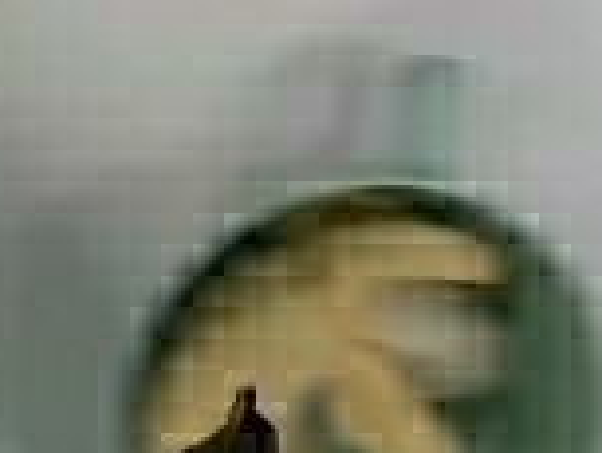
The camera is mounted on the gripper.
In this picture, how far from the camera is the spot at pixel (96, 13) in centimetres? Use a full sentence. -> Along the camera's viewing axis, the spot at pixel (96, 13) is 36.3cm out.
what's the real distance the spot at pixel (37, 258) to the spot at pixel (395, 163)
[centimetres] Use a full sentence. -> The distance from the spot at pixel (37, 258) to the spot at pixel (395, 163) is 10.8cm.
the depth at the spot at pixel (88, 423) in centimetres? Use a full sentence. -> The distance from the camera to the spot at pixel (88, 423) is 35.1cm.
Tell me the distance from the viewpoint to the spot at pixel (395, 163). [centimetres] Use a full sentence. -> The estimated depth of the spot at pixel (395, 163) from the camera is 35.6cm.
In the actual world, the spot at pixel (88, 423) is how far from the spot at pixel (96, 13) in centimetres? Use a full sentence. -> The segment joining the spot at pixel (88, 423) and the spot at pixel (96, 13) has a length of 12.1cm.
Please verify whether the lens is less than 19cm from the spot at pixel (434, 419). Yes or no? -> No.
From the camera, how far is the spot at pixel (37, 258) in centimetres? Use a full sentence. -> The z-distance from the camera to the spot at pixel (37, 258) is 35.3cm.
